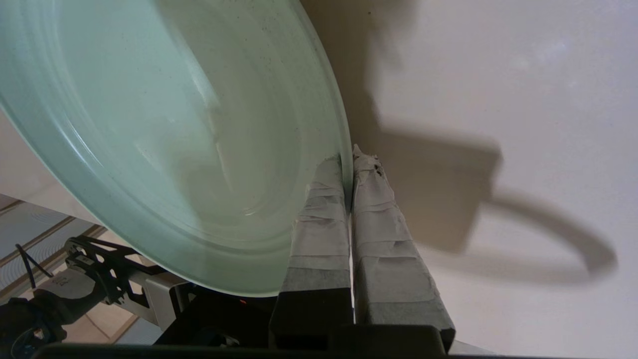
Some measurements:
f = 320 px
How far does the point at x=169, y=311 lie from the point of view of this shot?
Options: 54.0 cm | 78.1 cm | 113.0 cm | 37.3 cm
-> 54.0 cm
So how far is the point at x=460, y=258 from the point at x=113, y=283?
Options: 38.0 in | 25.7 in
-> 25.7 in
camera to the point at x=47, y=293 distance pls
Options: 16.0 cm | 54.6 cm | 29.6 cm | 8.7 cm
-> 54.6 cm
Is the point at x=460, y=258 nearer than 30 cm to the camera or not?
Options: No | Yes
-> Yes
